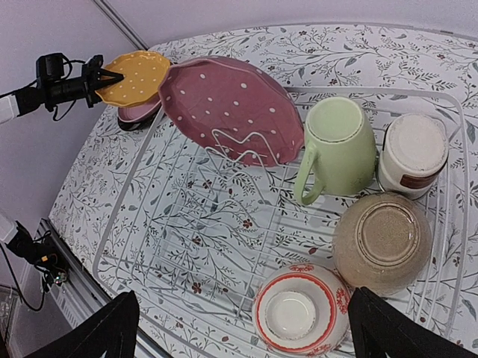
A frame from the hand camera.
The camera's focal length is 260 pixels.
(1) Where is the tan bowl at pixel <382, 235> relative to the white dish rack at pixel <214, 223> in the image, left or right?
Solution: right
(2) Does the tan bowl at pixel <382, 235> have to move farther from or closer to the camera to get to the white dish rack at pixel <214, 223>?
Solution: farther
